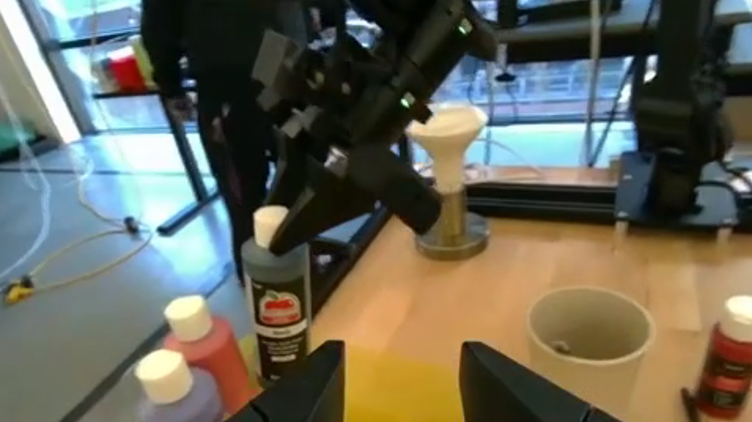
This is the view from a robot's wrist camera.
Moving the red-labelled bottle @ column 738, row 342 horizontally to reach the white cap @ column 162, row 369: right or left? Left.
So if the arm pushes the gripper 30 cm forward, do the fingertips end up past the white cap @ column 162, row 369 or not? Yes.
